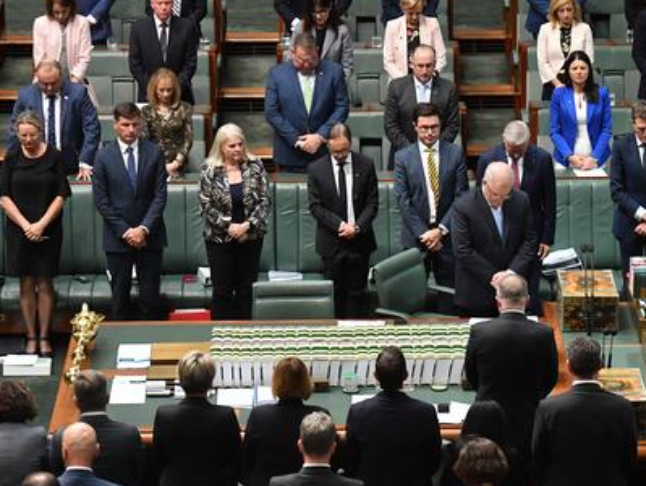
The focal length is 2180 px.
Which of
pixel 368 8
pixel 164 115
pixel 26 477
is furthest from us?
pixel 368 8

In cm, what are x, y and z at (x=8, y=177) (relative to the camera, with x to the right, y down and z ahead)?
(-190, -40, 1317)

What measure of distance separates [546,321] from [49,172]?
3.15 m

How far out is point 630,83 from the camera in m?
15.9

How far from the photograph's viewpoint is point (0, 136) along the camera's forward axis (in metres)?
16.2

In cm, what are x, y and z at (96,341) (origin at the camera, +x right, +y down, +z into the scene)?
(-126, 54, 1208)

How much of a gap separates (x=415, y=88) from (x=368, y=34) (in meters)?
2.63

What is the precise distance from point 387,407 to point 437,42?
595 cm

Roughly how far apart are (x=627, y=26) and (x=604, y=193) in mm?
2800

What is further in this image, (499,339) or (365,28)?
(365,28)

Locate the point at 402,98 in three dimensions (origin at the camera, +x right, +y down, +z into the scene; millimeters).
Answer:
(521, -952, 14319)

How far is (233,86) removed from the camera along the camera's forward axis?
55.4 feet

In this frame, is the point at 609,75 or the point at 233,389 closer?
the point at 233,389

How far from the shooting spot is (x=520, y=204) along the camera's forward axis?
1245 centimetres

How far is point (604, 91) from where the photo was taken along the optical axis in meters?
14.3

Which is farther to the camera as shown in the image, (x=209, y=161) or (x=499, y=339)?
(x=209, y=161)

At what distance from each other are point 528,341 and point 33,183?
3.94 m

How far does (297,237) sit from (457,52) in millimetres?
2977

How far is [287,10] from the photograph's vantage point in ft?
51.8

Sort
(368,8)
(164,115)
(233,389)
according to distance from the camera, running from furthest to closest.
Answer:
(368,8) > (164,115) > (233,389)

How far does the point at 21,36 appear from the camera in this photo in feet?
56.9

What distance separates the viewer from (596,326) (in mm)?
11972

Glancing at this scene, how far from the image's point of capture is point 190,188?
561 inches
